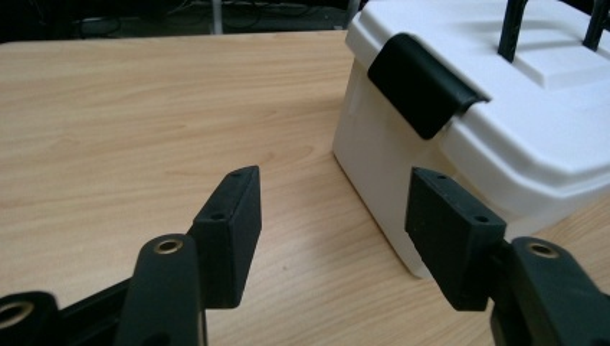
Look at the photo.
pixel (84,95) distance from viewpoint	32 centimetres
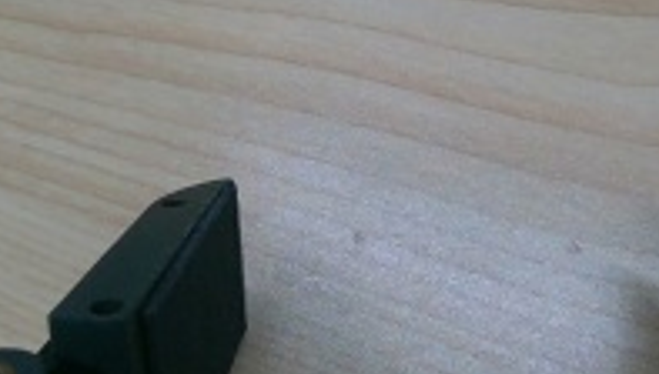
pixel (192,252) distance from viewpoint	8 centimetres
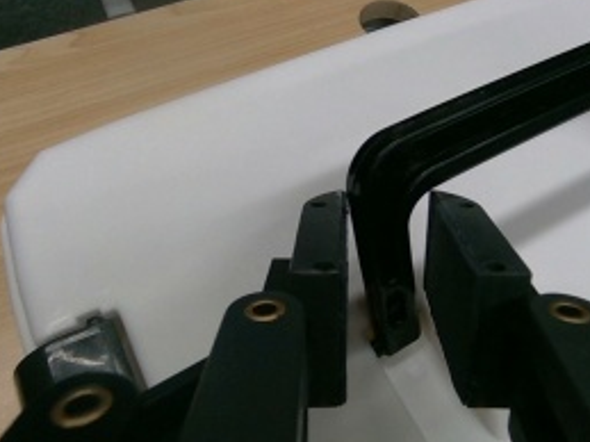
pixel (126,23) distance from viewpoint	37 centimetres
